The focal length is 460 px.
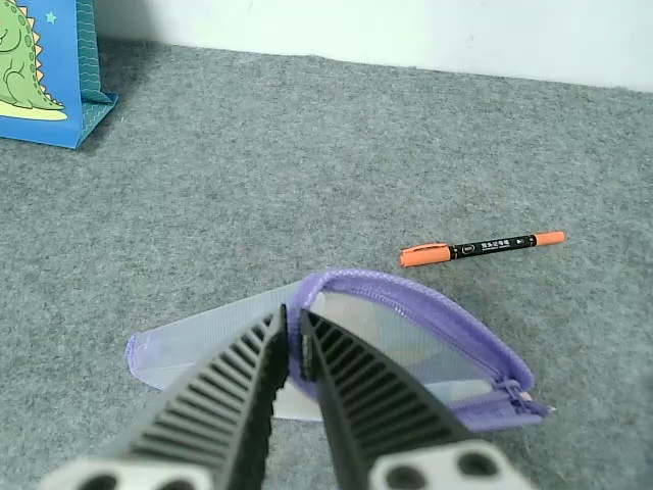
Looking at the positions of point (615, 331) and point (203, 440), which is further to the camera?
point (615, 331)

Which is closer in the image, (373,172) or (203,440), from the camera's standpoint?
(203,440)

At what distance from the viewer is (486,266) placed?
0.318m

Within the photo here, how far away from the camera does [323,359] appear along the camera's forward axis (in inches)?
4.39

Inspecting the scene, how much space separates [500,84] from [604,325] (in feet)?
0.631

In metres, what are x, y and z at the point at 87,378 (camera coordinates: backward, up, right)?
(-0.275, -0.081, -0.135)

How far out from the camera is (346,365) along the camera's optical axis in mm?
110

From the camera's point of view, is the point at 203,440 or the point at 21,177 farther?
the point at 21,177

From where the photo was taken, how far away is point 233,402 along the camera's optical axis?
94 millimetres

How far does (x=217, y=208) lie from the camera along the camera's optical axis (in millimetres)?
318

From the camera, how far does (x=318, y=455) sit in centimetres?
25.5

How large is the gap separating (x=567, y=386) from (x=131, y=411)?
0.267 metres

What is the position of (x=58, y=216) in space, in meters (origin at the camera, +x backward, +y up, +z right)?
(-0.308, 0.016, -0.170)

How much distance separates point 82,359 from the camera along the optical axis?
0.278m

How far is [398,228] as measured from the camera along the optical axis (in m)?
0.326

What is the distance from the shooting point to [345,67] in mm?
360

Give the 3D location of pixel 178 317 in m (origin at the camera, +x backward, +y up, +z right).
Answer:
(-0.292, -0.048, -0.087)

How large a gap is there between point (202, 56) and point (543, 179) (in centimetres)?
27.2

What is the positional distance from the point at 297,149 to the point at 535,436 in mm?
241

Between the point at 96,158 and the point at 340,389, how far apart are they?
287mm

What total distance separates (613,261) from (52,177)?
39.5 centimetres
